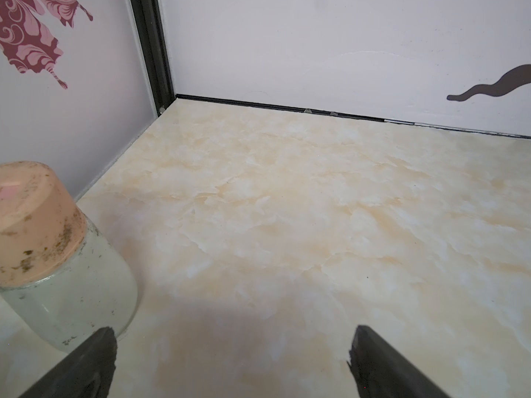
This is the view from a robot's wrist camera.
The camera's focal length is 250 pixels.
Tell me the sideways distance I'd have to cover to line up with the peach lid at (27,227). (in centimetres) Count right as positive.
-9.0
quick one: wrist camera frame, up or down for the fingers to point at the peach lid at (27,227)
up
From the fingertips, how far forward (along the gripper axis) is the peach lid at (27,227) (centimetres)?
3.1
